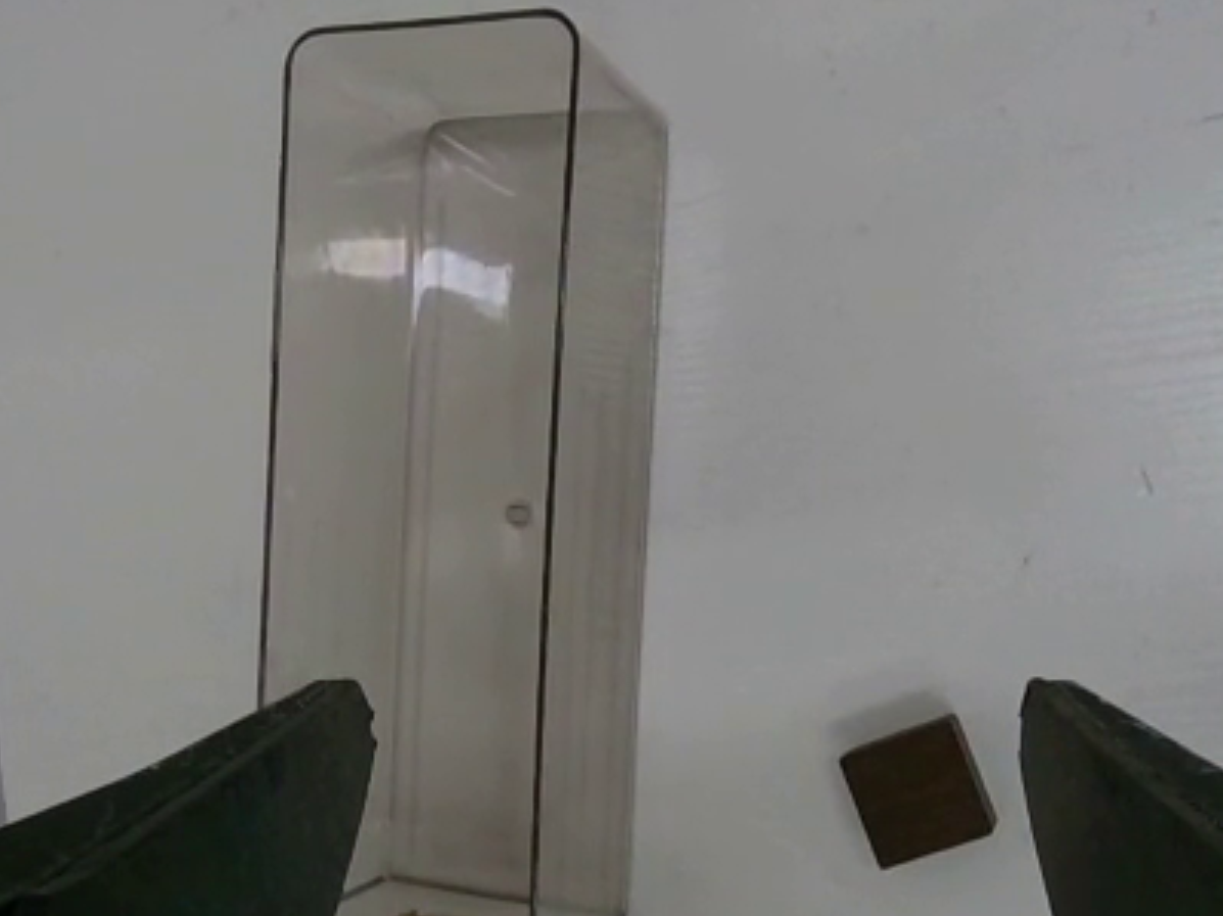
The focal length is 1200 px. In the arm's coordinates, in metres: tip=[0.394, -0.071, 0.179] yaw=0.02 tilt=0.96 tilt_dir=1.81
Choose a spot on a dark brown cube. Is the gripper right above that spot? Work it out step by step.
Dark brown cube: at (911, 779)
Going straight down, the gripper lands at: (902, 661)
Offset right in the image ≈ 0.004 m
Offset up in the image ≈ -0.028 m
Image right, in the arm's axes = (cos(yaw), sin(yaw)) = (cos(0.02), sin(0.02)) = (1.000, 0.020)
Image up, in the arm's axes = (-sin(yaw), cos(yaw)) = (-0.020, 1.000)
Move = offset right × image right + offset up × image up = 0.004 × (1.000, 0.020) + (-0.028) × (-0.020, 1.000) = (0.005, -0.028) m
New position = tip + move = (0.394, -0.071) + (0.005, -0.028) = (0.399, -0.099) m
Length of the move = √(0.005² + (-0.028)²) = 0.028 m
Lined up (within 0.02 m)? 0.028 ≥ 0.02, so no
